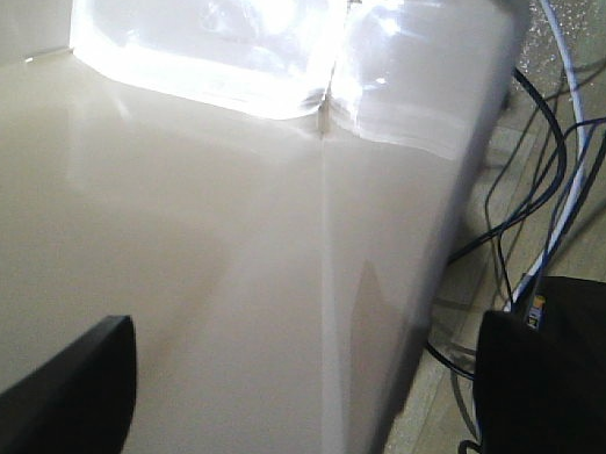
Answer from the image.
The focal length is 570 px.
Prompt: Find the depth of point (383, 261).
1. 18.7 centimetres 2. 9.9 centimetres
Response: 1.

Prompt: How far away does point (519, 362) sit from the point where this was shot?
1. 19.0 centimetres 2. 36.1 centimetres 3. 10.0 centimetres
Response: 3.

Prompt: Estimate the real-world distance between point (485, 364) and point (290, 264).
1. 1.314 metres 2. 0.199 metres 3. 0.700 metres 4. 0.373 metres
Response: 2.

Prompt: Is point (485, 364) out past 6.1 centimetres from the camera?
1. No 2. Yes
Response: 2.

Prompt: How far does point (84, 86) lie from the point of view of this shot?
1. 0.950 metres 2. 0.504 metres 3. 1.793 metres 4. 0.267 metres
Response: 2.

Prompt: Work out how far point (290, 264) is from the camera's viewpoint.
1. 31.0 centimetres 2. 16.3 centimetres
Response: 1.

